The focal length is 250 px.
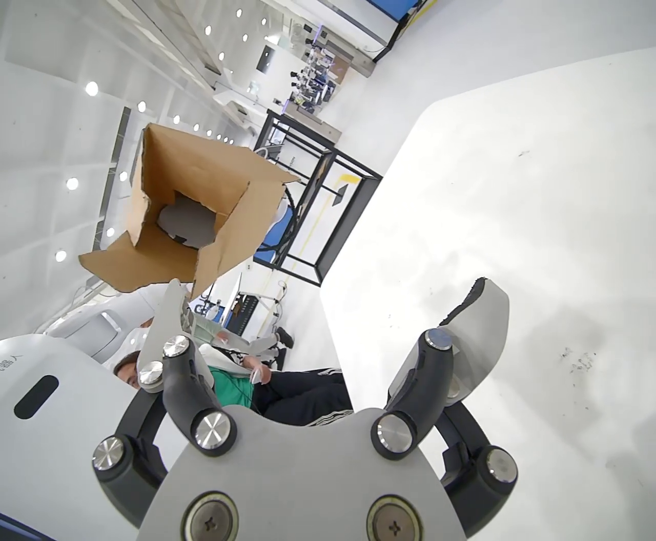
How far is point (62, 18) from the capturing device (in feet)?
8.454

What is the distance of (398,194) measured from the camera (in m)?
0.556

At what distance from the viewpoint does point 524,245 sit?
0.846 feet

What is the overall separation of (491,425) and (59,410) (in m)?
0.507

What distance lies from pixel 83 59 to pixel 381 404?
512.6 centimetres

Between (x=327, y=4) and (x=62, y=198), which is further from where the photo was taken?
(x=62, y=198)

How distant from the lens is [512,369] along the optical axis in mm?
227

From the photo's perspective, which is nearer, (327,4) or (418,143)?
(418,143)

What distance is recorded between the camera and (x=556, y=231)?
0.229m

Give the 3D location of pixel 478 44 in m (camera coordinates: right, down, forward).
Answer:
(1.272, -1.623, 1.557)

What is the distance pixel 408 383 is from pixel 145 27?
17.997ft

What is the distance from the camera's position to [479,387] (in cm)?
25.1

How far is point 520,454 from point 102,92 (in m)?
5.514

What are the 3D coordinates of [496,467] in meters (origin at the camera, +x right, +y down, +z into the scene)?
(0.056, 0.058, 0.065)

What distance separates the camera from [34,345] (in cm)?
35.4

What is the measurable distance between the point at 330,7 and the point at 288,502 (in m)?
4.848

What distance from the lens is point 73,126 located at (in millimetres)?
3414

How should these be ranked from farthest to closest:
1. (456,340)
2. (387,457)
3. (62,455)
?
(62,455) > (456,340) > (387,457)

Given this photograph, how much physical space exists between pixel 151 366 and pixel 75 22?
4990 mm

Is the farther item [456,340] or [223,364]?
[223,364]

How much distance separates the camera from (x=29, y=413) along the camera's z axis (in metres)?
0.282

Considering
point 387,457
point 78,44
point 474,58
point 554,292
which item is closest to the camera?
point 387,457

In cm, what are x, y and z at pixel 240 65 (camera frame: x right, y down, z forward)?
(-139.7, -450.8, 524.4)
